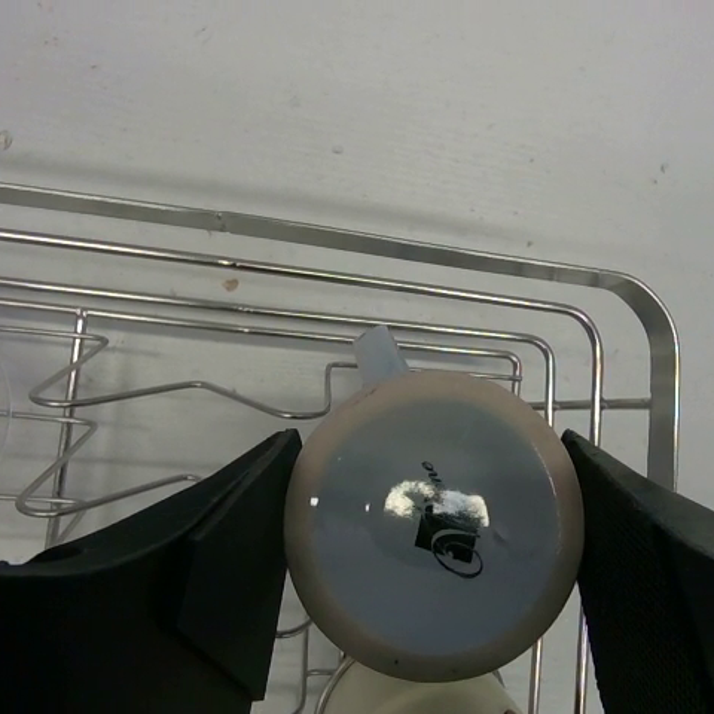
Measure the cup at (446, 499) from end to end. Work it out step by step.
Physical span: about 6.1 cm
Edges: (364, 664), (502, 389)
Apparent span = sqrt((502 - 364)^2 + (664 - 389)^2) = 308 px
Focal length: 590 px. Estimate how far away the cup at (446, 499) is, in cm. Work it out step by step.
Depth = focal length * physical span / apparent span = 590 * 6.1 / 308 = 11.7 cm
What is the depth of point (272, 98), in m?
0.26
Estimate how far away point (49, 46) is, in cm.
24.6
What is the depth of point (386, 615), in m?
0.11
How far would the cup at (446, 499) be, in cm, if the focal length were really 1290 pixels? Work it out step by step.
Depth = focal length * physical span / apparent span = 1290 * 6.1 / 308 = 25.5 cm
